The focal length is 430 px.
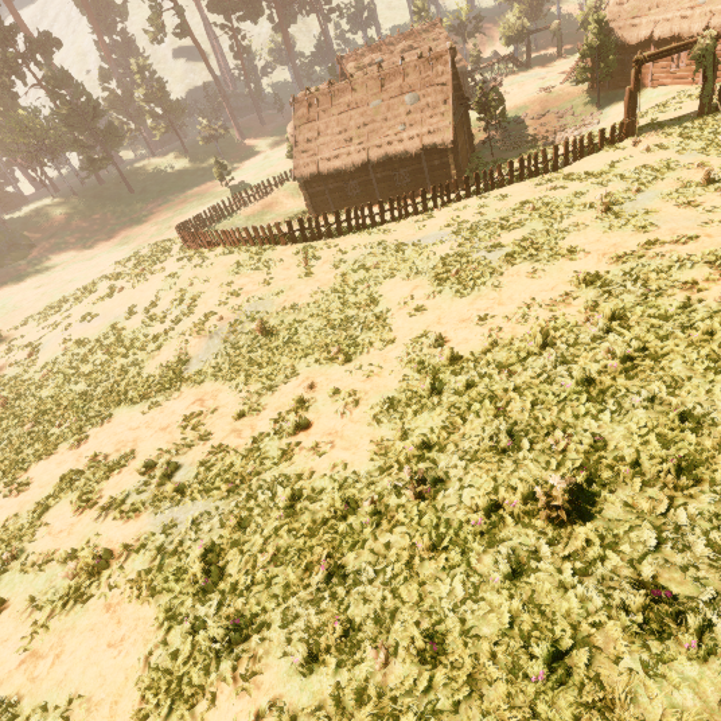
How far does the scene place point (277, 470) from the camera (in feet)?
37.0

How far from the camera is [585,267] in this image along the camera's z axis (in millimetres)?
13987

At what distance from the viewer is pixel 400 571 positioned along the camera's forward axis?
6.98 metres

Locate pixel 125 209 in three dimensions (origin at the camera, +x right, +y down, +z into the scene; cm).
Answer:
(-2863, -1841, 5534)

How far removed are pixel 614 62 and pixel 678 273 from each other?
30.8m

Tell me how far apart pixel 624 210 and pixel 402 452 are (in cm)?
1366

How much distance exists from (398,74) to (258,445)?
2942 cm

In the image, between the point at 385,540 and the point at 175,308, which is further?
the point at 175,308

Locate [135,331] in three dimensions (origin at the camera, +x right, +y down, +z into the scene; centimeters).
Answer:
(-1092, -135, 2173)

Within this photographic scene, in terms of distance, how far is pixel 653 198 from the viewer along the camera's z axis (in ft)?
53.6

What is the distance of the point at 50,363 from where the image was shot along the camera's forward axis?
22.5 metres

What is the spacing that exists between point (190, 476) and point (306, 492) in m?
4.27

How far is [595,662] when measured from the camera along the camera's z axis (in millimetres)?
4707

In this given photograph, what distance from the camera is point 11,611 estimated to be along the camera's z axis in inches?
396

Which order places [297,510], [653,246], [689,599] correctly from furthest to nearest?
[653,246]
[297,510]
[689,599]

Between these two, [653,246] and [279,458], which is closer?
[279,458]

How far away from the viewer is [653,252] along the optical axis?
42.3ft

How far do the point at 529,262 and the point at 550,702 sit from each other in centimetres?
1401

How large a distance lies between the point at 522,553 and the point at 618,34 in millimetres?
42278

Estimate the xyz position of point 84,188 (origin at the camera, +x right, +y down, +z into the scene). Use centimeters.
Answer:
(-3697, -2288, 6107)

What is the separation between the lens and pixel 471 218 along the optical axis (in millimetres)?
20992

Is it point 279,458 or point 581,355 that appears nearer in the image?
point 581,355

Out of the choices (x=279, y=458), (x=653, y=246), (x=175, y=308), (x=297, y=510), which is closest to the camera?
(x=297, y=510)
